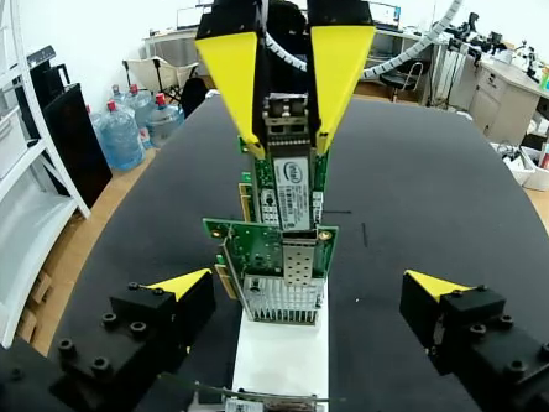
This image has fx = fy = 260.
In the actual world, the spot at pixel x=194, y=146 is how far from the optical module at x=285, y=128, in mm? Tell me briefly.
Close to 392mm.
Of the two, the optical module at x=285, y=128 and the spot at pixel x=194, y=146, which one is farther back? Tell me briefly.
The spot at pixel x=194, y=146 is more distant.
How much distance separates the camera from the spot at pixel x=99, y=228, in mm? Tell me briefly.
Looks like 1280mm.
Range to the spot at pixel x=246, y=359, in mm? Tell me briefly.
Maybe 200mm.
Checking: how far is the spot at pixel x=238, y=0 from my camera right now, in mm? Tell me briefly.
About 97mm.
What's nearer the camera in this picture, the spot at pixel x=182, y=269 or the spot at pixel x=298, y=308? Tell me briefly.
The spot at pixel x=298, y=308.
